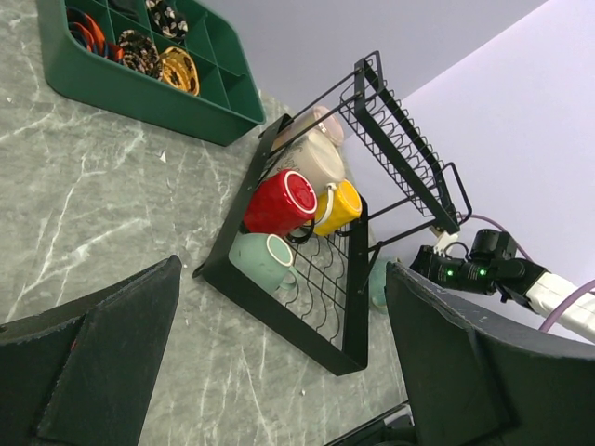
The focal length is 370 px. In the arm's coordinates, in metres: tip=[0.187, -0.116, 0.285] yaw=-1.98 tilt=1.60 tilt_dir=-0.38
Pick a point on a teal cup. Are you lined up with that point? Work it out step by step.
Teal cup: at (263, 255)
Where the gripper would land, going straight down: (33, 400)
Gap right in the image ≈ 0.152 m
Gap up in the image ≈ 0.189 m
Image right, in the arm's axes = (cos(yaw), sin(yaw)) = (cos(-1.98), sin(-1.98)) = (-0.398, -0.917)
Image up, in the arm's axes = (-sin(yaw), cos(yaw)) = (0.917, -0.398)
Move = gap right · image right + gap up · image up = 0.152 · (-0.398, -0.917) + 0.189 · (0.917, -0.398) = (0.113, -0.215) m
Goal = tip + move = (0.187, -0.116) + (0.113, -0.215) = (0.300, -0.331) m
Length of the move = √(0.113² + (-0.215)²) = 0.243 m
Lined up (within 0.02 m)? 0.243 ≥ 0.02, so no
